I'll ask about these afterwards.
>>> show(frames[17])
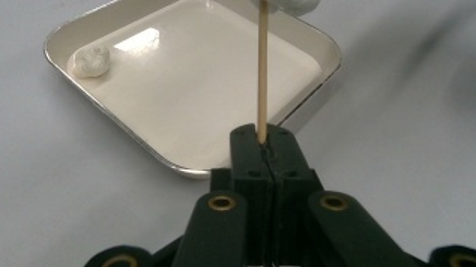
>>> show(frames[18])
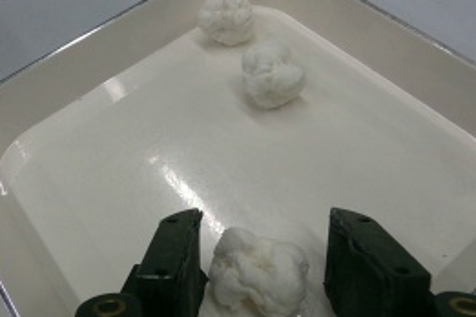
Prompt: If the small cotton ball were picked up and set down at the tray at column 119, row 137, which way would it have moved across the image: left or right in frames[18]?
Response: left

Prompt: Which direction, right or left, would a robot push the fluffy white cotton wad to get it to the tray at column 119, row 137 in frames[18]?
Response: left

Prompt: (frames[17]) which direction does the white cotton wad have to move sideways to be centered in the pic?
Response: right

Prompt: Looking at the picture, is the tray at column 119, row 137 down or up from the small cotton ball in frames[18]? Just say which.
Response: down

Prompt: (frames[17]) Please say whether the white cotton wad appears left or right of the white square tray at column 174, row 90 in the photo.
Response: left

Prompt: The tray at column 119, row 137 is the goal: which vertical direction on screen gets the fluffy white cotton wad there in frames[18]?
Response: up

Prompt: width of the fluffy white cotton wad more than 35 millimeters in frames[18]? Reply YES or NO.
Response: NO

